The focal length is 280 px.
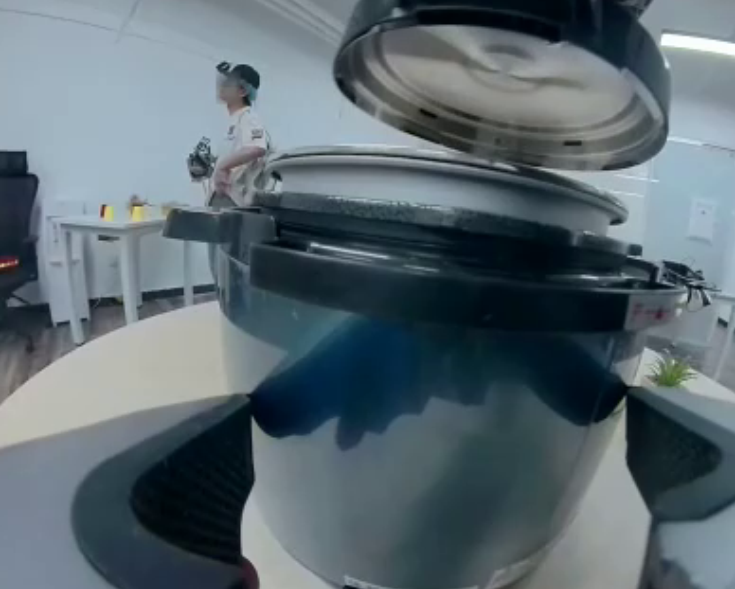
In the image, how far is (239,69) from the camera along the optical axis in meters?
1.508

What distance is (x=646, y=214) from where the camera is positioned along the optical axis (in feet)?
7.271

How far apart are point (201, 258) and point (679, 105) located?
223.17 inches

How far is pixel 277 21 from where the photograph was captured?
238.9 centimetres

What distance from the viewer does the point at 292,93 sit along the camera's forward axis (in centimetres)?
286.5

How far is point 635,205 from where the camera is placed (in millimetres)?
2297

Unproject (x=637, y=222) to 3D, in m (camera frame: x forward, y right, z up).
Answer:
(2.317, 3.149, 0.821)

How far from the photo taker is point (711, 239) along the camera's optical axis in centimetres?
168.9

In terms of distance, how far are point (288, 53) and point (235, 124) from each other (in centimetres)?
192.6

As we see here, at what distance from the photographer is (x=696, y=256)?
6.108 ft

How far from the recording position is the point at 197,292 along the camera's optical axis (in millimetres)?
2828

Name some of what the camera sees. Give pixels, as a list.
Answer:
- open pressure cooker (425, 351)

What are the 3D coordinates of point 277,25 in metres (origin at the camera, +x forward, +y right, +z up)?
(2.412, -1.197, 2.816)

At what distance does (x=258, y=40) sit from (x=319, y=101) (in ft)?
3.269
